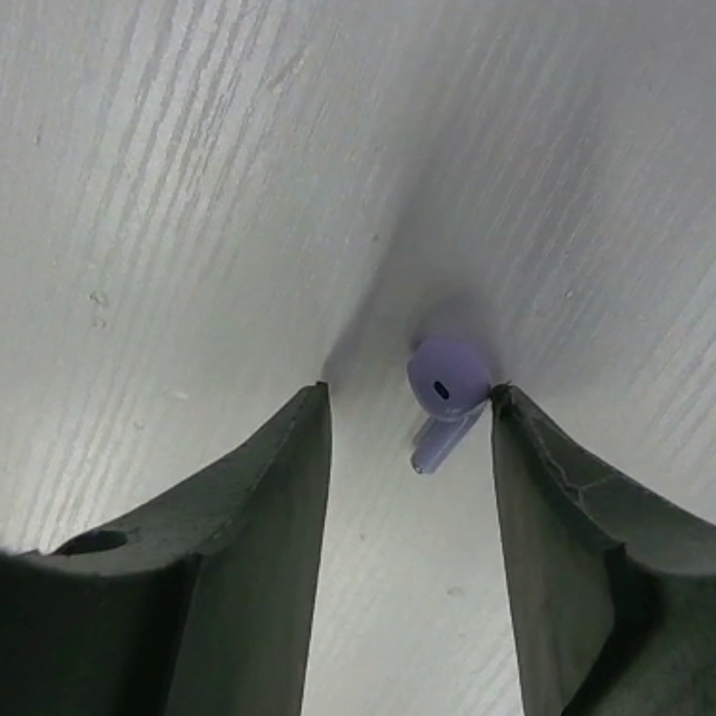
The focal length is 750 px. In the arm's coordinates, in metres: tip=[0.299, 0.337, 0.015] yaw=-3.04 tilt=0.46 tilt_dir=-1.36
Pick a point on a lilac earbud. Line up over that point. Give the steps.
Lilac earbud: at (447, 369)
Going straight down, the gripper lands at: (410, 399)
Offset right in the image ~ 0.007 m
Offset up in the image ~ 0.007 m
Image right, in the arm's axes = (cos(yaw), sin(yaw)) = (cos(-3.04), sin(-3.04)) = (-0.995, -0.101)
Image up, in the arm's axes = (-sin(yaw), cos(yaw)) = (0.101, -0.995)
Move = offset right * image right + offset up * image up = 0.007 * (-0.995, -0.101) + 0.007 * (0.101, -0.995) = (-0.006, -0.008) m
Target = tip + move = (0.299, 0.337) + (-0.006, -0.008) = (0.293, 0.329) m
Distance to move = sqrt((-0.006)**2 + (-0.008)**2) = 0.010 m
Already lined up (within 0.02 m)? 0.010 < 0.02, so yes
